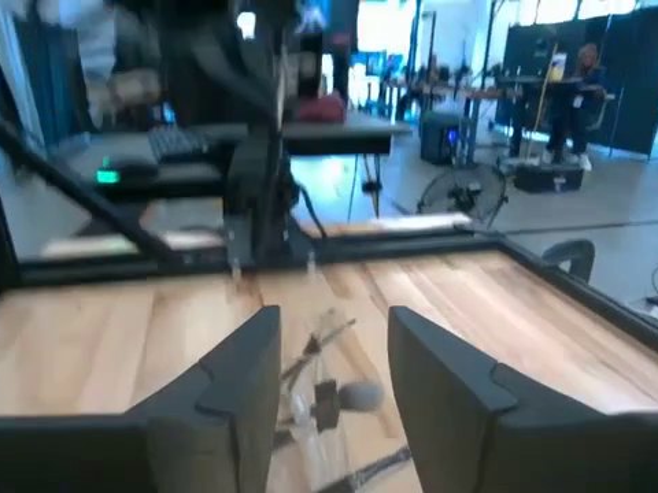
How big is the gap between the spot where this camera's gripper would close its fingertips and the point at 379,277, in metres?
0.524

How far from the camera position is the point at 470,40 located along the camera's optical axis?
16.099 ft

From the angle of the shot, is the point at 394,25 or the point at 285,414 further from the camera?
the point at 394,25

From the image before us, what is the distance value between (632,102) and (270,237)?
5.541 metres

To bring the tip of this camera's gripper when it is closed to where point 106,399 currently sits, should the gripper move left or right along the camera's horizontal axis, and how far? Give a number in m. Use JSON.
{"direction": "left", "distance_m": 0.203}

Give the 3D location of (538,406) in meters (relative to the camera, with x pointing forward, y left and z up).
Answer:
(0.064, -0.029, -0.022)

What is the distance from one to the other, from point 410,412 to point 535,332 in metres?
0.475

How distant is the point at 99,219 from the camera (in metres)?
0.560

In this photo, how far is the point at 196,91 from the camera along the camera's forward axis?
0.288 metres

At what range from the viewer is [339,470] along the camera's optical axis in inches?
12.96

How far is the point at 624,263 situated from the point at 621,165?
117.24 inches

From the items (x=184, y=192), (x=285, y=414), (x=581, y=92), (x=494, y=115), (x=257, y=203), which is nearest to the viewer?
(x=285, y=414)

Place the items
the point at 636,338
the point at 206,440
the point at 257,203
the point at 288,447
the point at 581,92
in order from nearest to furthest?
1. the point at 206,440
2. the point at 288,447
3. the point at 636,338
4. the point at 257,203
5. the point at 581,92

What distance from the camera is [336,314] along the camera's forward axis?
1.755 ft

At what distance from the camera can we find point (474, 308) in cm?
55.6

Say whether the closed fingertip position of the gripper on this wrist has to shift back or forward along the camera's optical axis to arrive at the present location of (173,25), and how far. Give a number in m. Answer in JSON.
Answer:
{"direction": "forward", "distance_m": 0.187}

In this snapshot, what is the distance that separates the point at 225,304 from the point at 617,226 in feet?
11.761

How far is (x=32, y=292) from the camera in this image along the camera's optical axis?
558 millimetres

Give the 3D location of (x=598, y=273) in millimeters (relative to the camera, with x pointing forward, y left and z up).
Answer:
(2640, -1530, -153)

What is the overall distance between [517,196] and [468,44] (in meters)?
1.964

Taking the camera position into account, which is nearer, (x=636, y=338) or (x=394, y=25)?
(x=636, y=338)

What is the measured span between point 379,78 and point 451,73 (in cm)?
80.1

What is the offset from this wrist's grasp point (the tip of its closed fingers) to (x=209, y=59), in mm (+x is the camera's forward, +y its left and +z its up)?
(173, 80, 140)

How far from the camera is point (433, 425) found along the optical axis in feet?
0.266

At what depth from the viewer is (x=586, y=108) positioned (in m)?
4.472

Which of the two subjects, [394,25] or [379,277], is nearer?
[379,277]

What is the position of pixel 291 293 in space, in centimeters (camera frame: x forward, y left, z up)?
(57.9, 5.0, -6.2)
